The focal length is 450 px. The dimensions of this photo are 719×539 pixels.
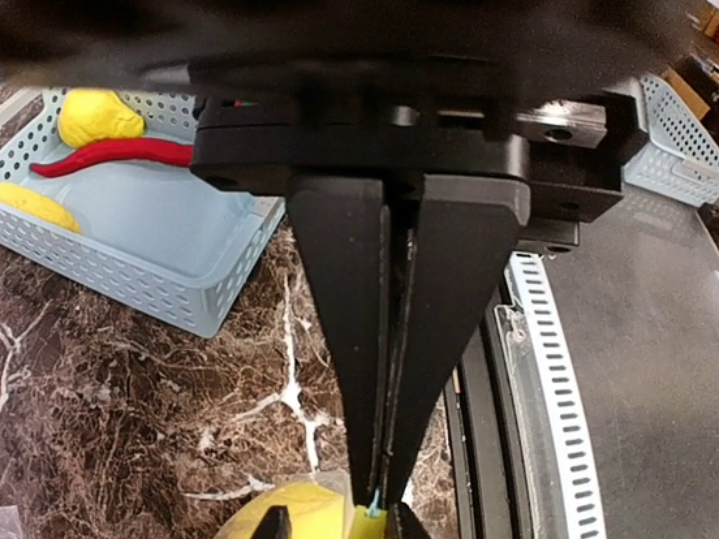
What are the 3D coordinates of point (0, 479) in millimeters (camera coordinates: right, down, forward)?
(-240, 141, 208)

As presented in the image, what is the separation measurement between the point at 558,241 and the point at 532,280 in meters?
0.303

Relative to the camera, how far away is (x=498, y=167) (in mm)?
77

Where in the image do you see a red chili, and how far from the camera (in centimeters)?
(119, 156), 38.0 centimeters

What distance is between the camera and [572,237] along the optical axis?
119 mm

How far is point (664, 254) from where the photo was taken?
482 millimetres

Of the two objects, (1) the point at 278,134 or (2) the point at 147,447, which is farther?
(2) the point at 147,447

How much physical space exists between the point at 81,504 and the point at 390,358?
258mm

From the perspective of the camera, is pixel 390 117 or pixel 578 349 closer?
pixel 390 117

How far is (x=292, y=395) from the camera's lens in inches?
11.69

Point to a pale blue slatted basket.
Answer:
[119, 277]

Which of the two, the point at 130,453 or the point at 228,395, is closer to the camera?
the point at 130,453

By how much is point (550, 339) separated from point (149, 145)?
40.8 centimetres

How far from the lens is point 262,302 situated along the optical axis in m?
0.335

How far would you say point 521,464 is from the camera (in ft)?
0.973

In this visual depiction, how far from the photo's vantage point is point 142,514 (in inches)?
8.89

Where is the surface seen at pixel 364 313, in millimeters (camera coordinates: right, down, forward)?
(1, 8, 86)

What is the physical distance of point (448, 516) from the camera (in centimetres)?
26.5

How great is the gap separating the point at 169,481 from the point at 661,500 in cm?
39.2
